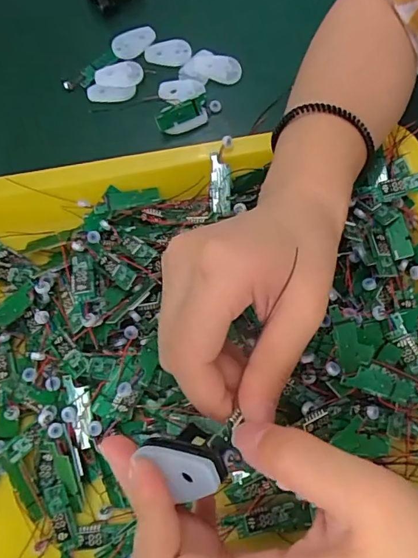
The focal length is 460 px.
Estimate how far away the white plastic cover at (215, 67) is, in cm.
35.3
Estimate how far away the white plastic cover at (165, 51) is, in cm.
35.7
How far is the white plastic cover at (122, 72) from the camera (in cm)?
34.8
